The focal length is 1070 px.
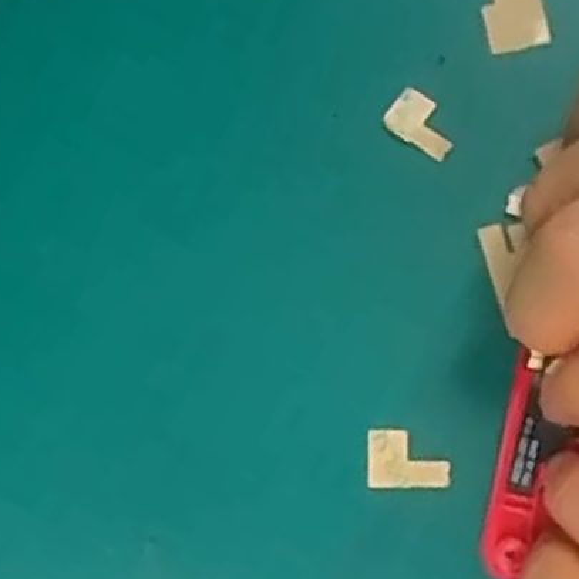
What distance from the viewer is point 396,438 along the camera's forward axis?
24.4 cm

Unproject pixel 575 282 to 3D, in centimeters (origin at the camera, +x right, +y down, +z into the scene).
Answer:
(5.2, -0.1, 19.3)

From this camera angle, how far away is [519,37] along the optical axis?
0.271 metres

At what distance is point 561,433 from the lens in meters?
0.238

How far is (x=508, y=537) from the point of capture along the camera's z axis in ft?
0.756

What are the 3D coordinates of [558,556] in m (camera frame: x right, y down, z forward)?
(0.053, 0.053, 0.211)

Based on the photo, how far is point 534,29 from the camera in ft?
0.891

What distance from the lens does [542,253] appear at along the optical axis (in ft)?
0.638

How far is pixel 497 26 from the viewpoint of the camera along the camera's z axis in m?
0.273

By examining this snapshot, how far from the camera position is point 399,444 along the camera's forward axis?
243 millimetres

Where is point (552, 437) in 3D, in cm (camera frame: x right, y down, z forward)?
(5.9, 3.3, 23.9)

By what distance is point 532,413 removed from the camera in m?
0.241
